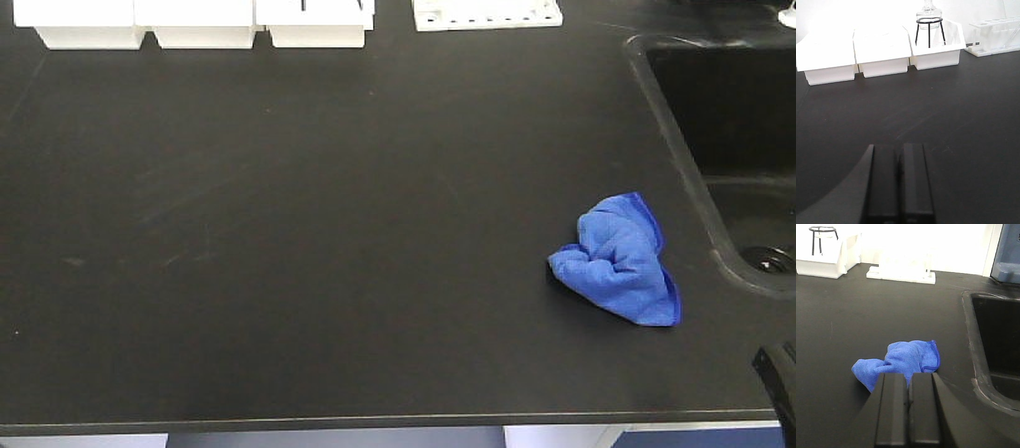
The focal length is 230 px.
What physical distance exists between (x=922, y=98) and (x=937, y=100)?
0.03 metres

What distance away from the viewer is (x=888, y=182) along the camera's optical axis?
87 mm

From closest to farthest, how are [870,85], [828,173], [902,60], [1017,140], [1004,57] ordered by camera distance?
[828,173] → [1017,140] → [870,85] → [902,60] → [1004,57]

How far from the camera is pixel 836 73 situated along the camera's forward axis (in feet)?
2.09

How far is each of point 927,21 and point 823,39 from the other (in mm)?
313

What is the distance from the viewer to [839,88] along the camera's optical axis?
611mm

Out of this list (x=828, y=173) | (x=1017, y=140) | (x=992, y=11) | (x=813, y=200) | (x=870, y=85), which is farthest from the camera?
(x=992, y=11)

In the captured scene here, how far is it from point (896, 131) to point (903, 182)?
33.2cm

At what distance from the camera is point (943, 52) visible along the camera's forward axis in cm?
65.4

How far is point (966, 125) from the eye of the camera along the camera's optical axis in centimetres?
42.2

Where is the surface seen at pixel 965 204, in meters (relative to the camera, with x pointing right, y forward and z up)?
(0.067, 0.283, -0.109)

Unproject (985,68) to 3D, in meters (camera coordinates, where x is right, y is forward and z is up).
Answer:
(0.214, 0.647, 0.120)

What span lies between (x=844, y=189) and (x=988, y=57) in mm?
730

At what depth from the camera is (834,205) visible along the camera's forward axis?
0.07m

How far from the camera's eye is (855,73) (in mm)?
685

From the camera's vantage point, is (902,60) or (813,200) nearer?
(813,200)

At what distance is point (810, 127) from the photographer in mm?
451

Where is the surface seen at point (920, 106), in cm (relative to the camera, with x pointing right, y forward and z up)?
(2.7, 49.2, 1.1)

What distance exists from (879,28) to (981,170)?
1.908 ft

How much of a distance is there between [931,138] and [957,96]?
0.533 ft

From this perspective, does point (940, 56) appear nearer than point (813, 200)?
No

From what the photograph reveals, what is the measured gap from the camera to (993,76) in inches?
23.65

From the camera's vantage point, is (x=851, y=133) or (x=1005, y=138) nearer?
(x=1005, y=138)
